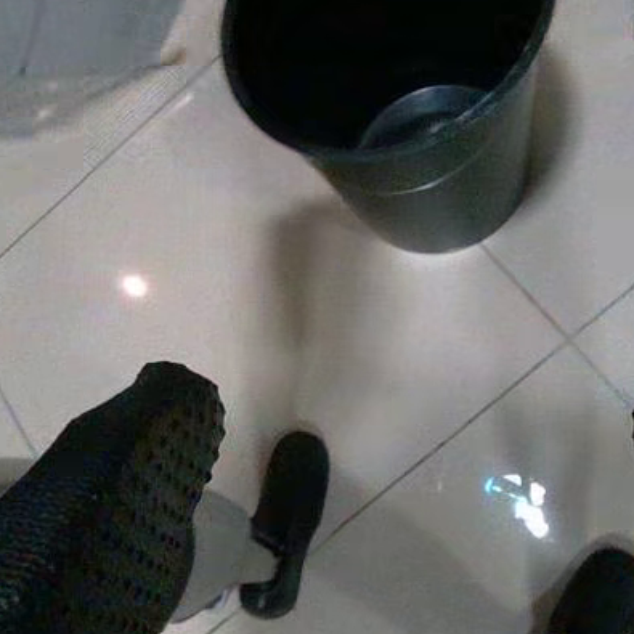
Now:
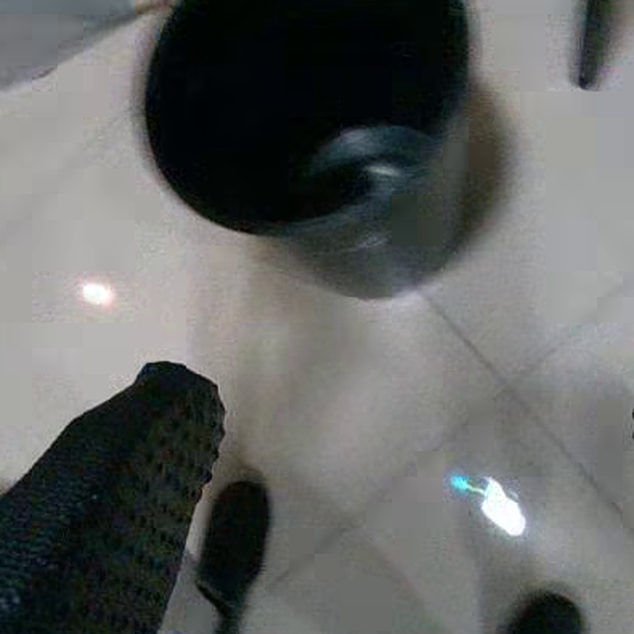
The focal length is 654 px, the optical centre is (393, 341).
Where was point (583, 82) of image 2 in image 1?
out of view
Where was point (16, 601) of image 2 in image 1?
on the gripper
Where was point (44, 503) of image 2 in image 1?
on the gripper
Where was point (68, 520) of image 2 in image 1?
on the gripper
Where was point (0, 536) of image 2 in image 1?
on the gripper
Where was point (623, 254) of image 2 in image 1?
out of view
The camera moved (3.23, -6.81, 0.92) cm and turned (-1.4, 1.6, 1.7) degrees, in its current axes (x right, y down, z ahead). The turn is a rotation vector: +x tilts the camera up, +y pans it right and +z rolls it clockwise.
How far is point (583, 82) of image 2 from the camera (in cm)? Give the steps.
Match in image 1: out of view, so can't triangulate
Depth ≈ 63.3 cm
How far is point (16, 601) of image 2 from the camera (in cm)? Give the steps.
Match in image 1: it moves with the camera, so can't triangulate
Depth ≈ 5.8 cm
